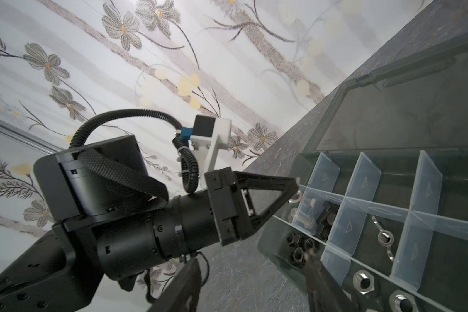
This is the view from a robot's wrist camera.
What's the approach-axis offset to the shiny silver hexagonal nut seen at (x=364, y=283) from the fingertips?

7.6 cm

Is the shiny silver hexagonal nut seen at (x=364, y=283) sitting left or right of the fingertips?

right

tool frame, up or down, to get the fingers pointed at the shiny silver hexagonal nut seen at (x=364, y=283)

down

